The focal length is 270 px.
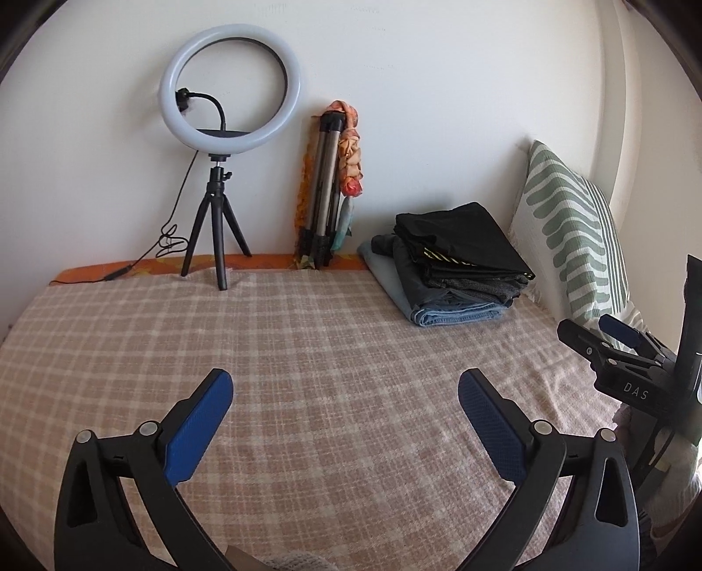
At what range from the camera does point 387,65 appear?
398 mm

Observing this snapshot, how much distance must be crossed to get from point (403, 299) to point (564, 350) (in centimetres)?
37.0

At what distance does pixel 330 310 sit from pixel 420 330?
145mm

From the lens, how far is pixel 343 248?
608 mm

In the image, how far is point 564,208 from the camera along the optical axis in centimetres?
50.2

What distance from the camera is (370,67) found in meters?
0.40

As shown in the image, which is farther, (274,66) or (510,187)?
(510,187)

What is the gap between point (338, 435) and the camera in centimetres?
24.0

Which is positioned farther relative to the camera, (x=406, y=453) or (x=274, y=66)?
(x=274, y=66)

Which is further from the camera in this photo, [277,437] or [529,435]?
[277,437]

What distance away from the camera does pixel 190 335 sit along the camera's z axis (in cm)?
31.3

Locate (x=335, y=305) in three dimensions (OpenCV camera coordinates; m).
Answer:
(-0.017, 0.022, 0.432)

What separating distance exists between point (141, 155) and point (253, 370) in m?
0.46

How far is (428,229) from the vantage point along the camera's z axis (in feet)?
1.56

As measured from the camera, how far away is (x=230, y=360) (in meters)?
0.29

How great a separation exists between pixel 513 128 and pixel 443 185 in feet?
0.98

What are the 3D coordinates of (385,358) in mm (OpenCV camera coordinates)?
(50, 87, 344)
